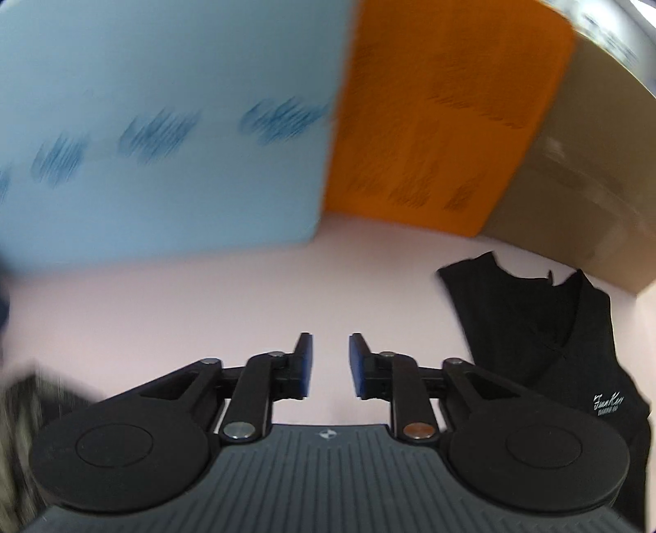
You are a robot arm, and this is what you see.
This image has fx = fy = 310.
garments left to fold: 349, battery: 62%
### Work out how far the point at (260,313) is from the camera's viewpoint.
That's 23.3 cm.

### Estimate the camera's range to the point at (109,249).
About 23.6 cm.

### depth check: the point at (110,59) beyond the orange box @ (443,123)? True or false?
false

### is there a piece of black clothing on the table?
yes, there is

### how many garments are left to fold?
349 garments

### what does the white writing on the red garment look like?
the garment with the white writing is black, not red, and the writing is a small script-like logo.

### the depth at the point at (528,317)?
25.3 cm from the camera.

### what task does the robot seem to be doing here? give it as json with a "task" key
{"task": "handling or sorting clothes on a table"}

